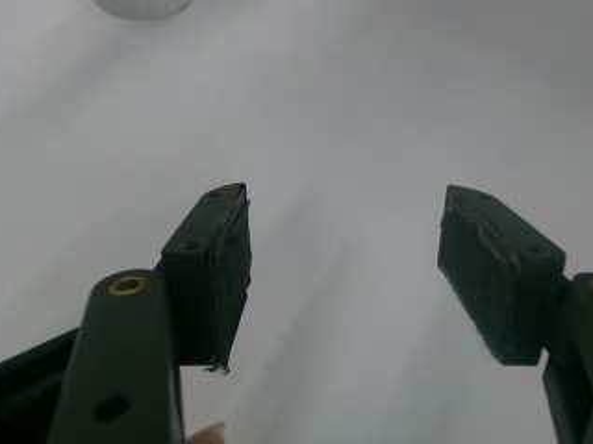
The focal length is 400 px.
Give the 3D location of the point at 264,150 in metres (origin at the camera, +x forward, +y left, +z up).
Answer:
(0.202, 0.016, 0.036)

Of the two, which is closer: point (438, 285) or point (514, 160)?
point (438, 285)

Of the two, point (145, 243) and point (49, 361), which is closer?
point (49, 361)

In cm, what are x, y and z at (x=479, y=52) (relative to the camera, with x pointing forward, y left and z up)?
(24.1, -11.3, 10.5)

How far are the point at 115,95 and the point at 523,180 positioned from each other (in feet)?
0.709

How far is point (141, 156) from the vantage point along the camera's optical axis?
0.197 meters

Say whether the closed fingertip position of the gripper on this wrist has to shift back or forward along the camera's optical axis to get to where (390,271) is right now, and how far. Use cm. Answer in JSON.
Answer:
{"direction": "forward", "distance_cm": 6.9}

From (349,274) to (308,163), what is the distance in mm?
60

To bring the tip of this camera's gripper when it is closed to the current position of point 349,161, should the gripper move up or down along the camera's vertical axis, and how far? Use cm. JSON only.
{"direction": "up", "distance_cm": 3.2}

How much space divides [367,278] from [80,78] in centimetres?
17.8

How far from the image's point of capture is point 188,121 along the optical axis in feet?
0.679

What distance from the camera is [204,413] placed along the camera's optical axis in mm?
153

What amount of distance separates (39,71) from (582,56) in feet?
1.048

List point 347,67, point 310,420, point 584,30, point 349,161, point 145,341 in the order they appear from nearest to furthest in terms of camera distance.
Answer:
point 145,341 → point 310,420 → point 349,161 → point 347,67 → point 584,30

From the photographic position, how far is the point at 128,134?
202 mm

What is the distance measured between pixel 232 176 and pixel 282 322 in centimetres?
7.4

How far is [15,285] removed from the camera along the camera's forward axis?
0.554ft

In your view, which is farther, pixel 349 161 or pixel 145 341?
pixel 349 161

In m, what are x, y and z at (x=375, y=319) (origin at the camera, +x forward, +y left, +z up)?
(0.170, -0.034, -0.042)

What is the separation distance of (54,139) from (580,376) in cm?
22.1

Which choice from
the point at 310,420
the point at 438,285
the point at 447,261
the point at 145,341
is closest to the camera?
the point at 145,341

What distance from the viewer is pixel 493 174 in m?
0.204

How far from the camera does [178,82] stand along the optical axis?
21.6 centimetres

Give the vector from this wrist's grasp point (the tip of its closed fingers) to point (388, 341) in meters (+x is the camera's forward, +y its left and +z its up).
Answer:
(0.056, -0.022, -0.048)

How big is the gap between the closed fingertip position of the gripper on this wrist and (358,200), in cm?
8.5

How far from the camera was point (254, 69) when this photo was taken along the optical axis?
224 mm

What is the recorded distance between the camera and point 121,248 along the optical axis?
0.583 ft
